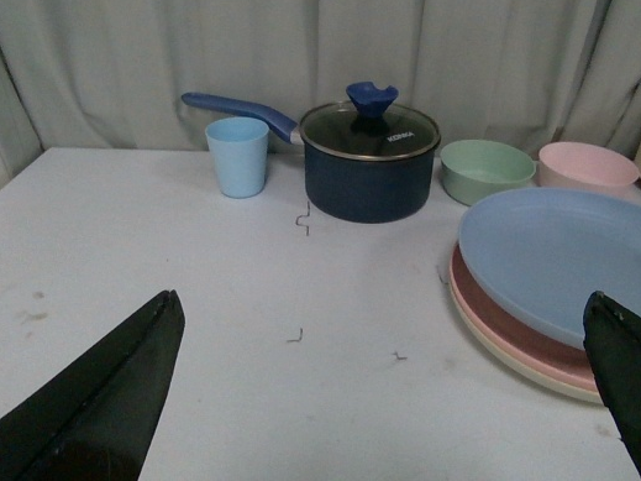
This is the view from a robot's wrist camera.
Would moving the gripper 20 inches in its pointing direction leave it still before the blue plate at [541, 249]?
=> No
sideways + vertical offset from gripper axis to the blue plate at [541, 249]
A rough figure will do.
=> 8 inches right, then 9 inches down
